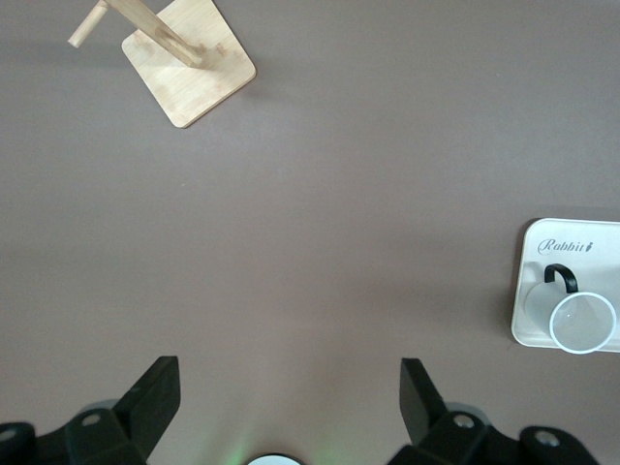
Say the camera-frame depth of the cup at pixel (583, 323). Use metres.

0.595

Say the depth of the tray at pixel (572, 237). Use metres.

0.613

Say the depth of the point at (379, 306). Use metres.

0.649

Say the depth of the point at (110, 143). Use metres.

0.626

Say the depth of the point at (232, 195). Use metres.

0.630

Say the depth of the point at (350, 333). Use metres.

0.659

